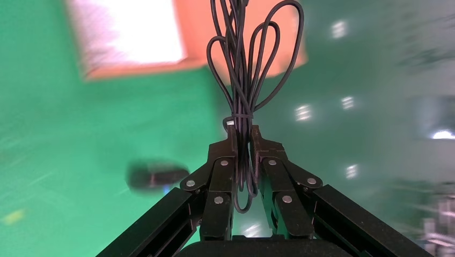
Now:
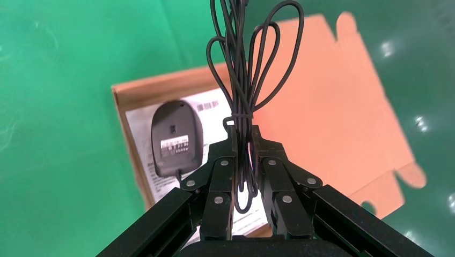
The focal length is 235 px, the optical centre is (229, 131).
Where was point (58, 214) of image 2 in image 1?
out of view
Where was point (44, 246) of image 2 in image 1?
out of view
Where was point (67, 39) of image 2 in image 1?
out of view
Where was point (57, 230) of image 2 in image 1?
out of view
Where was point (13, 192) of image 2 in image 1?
out of view
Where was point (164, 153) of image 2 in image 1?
out of view
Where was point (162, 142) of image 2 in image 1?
out of view
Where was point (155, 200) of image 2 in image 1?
[74, 4]
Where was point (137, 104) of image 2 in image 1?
out of view
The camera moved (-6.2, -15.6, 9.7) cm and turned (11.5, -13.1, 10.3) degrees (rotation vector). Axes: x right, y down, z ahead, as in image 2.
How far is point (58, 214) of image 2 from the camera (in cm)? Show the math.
Match in image 1: out of view, so can't triangulate
Depth by eye: about 24.9 cm
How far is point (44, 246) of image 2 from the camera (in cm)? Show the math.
Match in image 1: out of view, so can't triangulate
Depth by eye: about 23.9 cm
